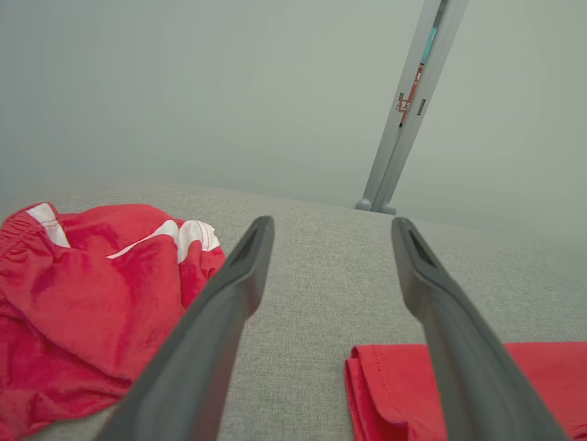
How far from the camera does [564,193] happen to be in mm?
702

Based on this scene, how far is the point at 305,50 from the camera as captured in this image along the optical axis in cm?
56.1

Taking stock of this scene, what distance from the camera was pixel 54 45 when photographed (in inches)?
22.62

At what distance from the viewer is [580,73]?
551 millimetres

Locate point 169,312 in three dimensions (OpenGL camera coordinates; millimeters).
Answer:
(-74, -55, -188)

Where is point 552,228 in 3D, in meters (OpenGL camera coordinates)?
(0.731, -0.023, -0.761)

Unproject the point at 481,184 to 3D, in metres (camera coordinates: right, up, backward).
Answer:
(0.472, 0.091, -0.699)

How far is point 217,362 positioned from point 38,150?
2.789 ft

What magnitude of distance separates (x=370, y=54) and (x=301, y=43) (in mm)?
136

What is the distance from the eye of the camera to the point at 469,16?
516mm

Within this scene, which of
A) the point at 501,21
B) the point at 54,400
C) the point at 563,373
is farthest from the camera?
the point at 501,21

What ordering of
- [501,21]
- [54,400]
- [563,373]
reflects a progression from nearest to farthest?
[54,400]
[563,373]
[501,21]

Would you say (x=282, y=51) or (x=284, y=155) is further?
(x=284, y=155)

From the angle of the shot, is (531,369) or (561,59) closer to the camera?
(531,369)

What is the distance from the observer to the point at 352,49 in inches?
21.87

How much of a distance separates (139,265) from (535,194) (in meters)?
0.891

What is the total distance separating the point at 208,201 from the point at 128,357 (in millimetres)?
229

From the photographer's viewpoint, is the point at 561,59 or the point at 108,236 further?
the point at 561,59

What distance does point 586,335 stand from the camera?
0.875ft

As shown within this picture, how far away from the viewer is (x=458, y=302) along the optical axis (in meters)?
0.068

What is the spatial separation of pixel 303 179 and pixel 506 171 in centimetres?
50.2

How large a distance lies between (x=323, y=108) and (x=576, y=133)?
607 millimetres

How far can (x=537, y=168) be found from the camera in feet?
2.196
